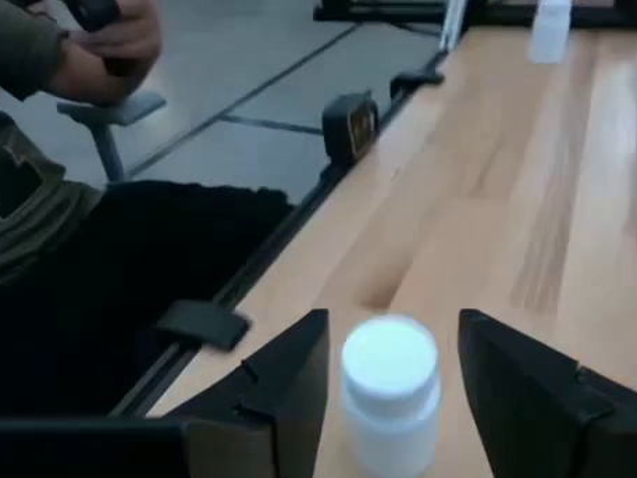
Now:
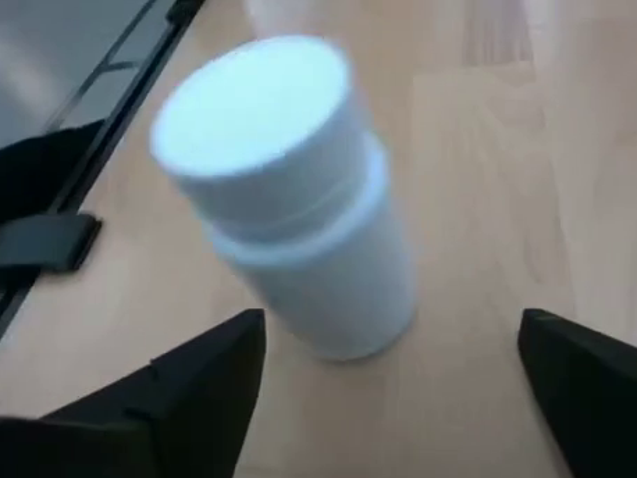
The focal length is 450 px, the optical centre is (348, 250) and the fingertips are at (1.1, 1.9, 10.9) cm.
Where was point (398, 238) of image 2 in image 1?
[431, 431]
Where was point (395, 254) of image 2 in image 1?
[427, 440]
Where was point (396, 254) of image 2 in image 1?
[428, 439]
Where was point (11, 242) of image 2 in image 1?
[186, 315]
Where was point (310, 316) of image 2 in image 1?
[375, 454]
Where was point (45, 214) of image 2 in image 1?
[210, 303]
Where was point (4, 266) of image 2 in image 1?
[181, 332]
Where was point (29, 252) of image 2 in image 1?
[198, 327]
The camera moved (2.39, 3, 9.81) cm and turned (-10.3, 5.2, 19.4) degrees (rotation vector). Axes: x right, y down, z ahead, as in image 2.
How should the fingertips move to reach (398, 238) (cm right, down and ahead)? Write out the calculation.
Same point in image 1: (431, 431)
Lens distortion: small
Without the rotation = (431, 431) rotated by (10.3, -5.2, -19.4) degrees = (426, 314)
Parallax in y = 314 - 238 = 76 px
Pixels from centre = 314 - 250 = 64 px
Depth = (focal length × move down - pixels from centre × move ahead) / parallax = (450 × 3 - 64 × 9.81) / 76 = (1350 - 627.84) / 76 = 722.16 / 76 = 9.5 cm
Right of the camera = (x - centre x) × depth / focal length = (398 - 348) × 9.5 / 450 = 1.1 cm
Down from the camera = (y - centre y) × depth / focal length = (238 - 250) × 9.5 / 450 = -0.3 cm
Offset = (right, down, depth) - fingertips = (1.1, -0.3, 9.5) - (1.1, 1.9, 10.9) = (0.0, -2.2, -1.4) cm
Would the fingertips close on that exact spot? no
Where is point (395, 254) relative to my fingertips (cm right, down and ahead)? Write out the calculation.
Same point in image 1: (427, 440)
Lens distortion: small
Without the rotation = (427, 440) rotated by (10.3, -5.2, -19.4) degrees = (425, 322)
Parallax in y = 322 - 254 = 68 px
Pixels from centre = 322 - 250 = 72 px
Depth = (focal length × move down - pixels from centre × move ahead) / parallax = (450 × 3 - 72 × 9.81) / 68 = (1350 - 706.32) / 68 = 643.68 / 68 = 9.5 cm
Right of the camera = (x - centre x) × depth / focal length = (395 - 348) × 9.5 / 450 = 1.0 cm
Down from the camera = (y - centre y) × depth / focal length = (254 - 250) × 9.5 / 450 = 0.1 cm
Offset = (right, down, depth) - fingertips = (1.0, 0.1, 9.5) - (1.1, 1.9, 10.9) = (-0.1, -1.8, -1.4) cm
Would the fingertips close on that exact spot? no
